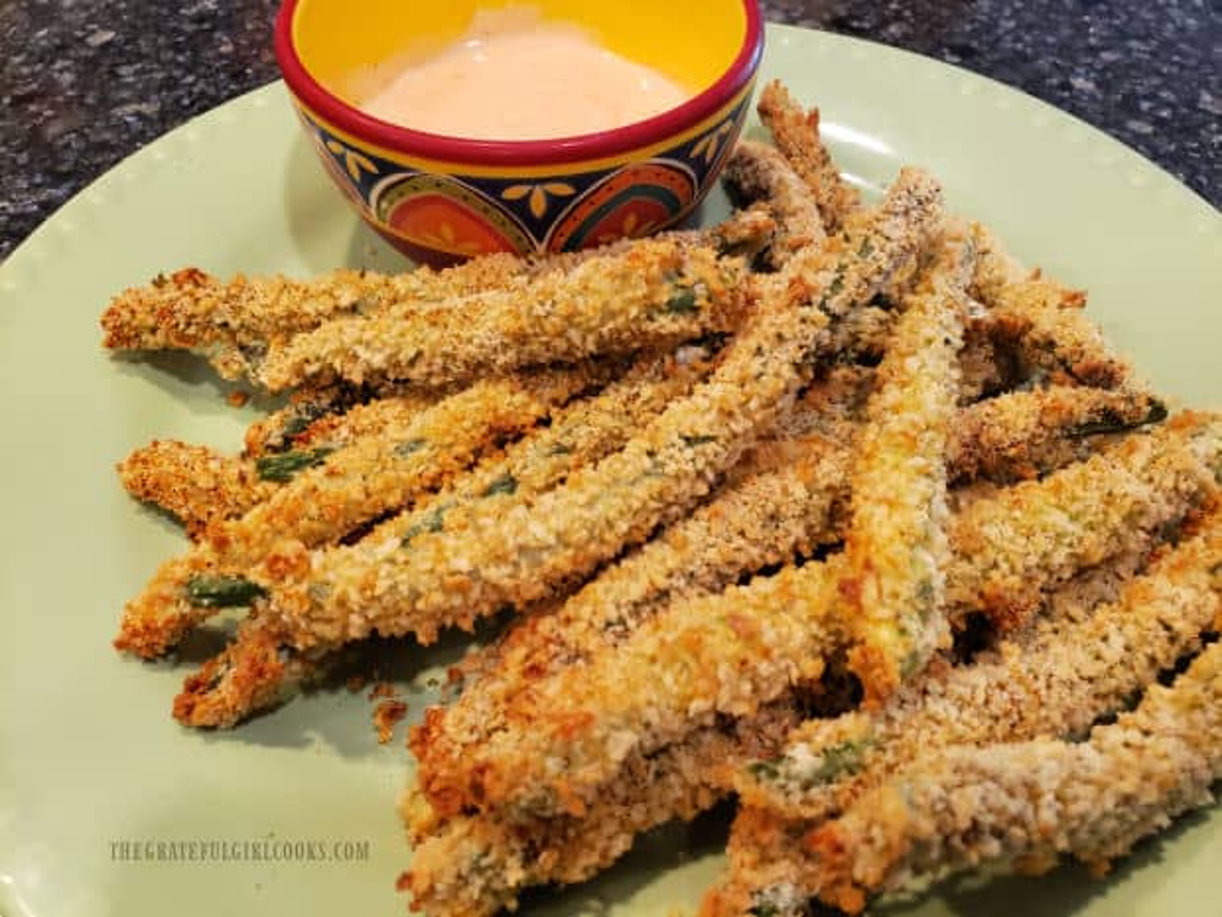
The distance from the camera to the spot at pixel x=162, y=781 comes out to 21.6 cm.
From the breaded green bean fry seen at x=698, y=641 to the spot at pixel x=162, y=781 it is 7.8 cm.
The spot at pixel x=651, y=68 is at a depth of 30.8 cm.
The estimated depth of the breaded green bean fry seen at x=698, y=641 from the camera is 20.7 cm.
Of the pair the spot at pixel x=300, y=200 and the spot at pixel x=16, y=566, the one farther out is the spot at pixel x=300, y=200.
